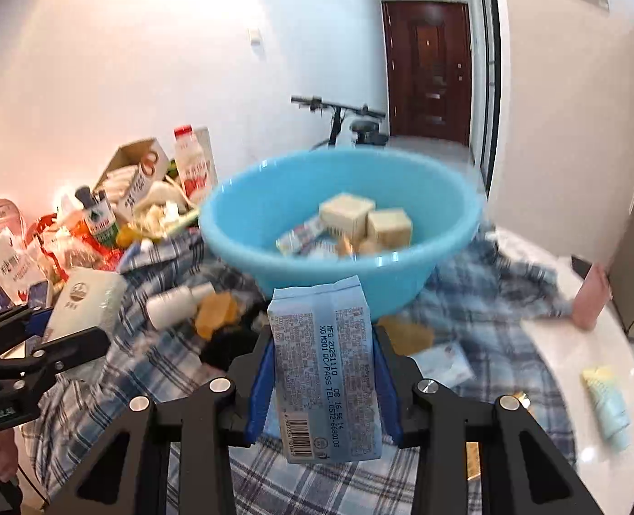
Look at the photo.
(1) light blue tissue pack visible? Reply YES or NO.
Solution: YES
